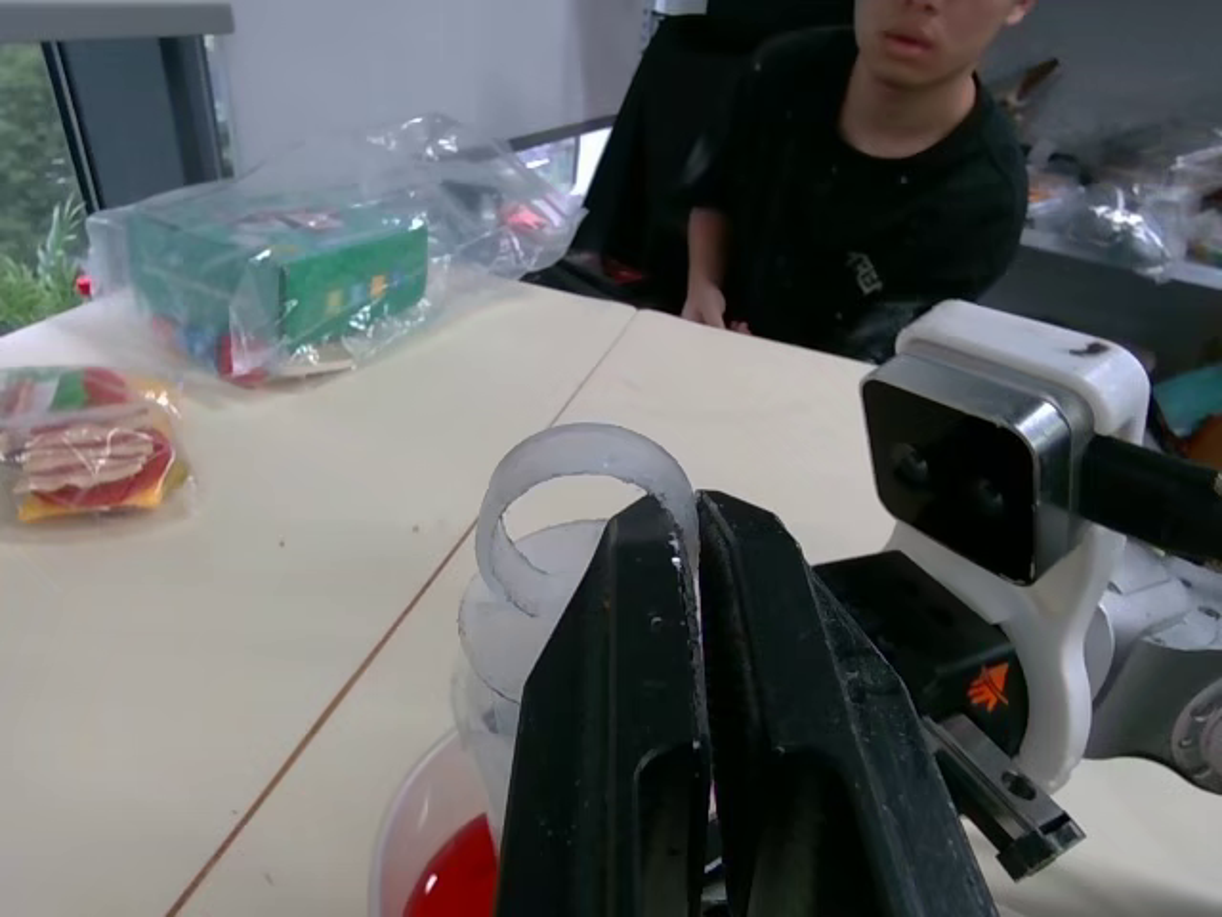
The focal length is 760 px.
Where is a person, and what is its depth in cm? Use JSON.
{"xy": [877, 153], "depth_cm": 85.9}
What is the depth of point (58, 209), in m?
0.830
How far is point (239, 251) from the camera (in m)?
0.462
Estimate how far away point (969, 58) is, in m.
0.787
